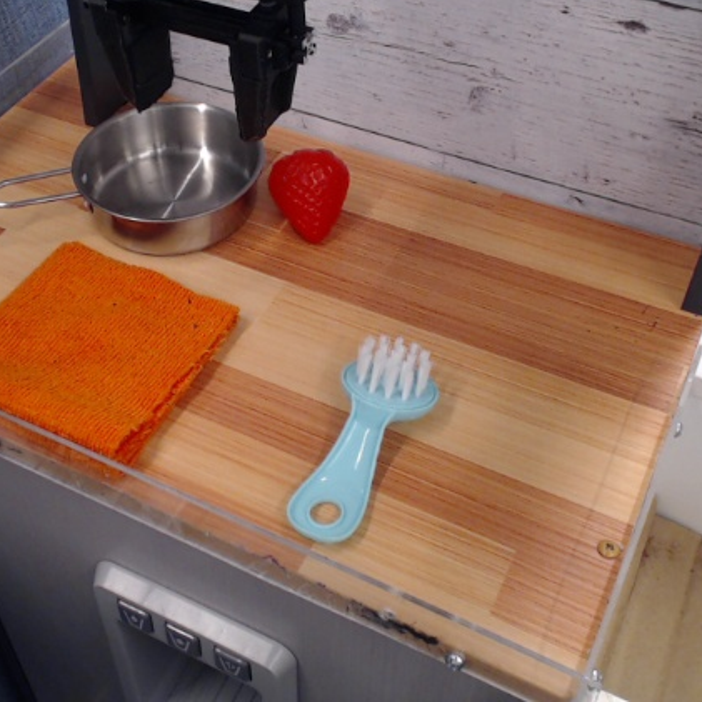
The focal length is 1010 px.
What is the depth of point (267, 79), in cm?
37.1
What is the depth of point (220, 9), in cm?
38.0
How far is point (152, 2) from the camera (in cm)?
38.7
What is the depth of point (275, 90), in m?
0.400
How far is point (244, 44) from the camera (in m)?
0.363
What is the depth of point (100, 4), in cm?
38.7
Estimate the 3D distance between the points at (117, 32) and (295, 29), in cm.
7.6
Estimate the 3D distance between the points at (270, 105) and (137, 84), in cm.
5.7
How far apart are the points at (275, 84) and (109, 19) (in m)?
0.069
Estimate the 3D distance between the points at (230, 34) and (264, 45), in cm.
2.1
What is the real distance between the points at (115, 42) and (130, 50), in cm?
0.7
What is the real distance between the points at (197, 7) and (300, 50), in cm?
4.8
